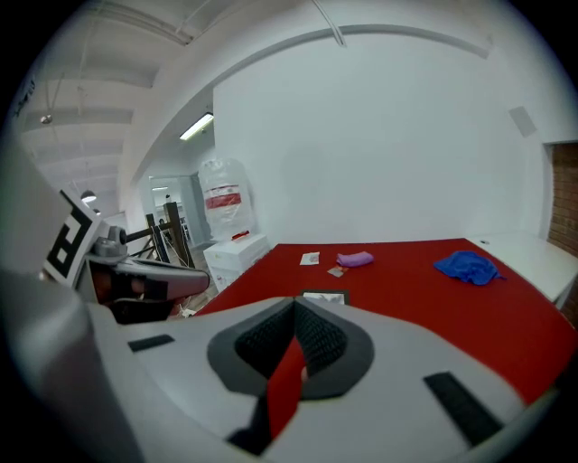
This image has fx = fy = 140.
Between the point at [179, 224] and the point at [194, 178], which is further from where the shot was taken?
The point at [194, 178].
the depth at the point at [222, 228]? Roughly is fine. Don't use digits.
Twenty-six inches.
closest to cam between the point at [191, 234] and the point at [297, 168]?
The point at [297, 168].
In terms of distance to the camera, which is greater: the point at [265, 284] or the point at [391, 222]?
The point at [391, 222].
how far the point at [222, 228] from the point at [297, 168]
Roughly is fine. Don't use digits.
Twenty-one inches.
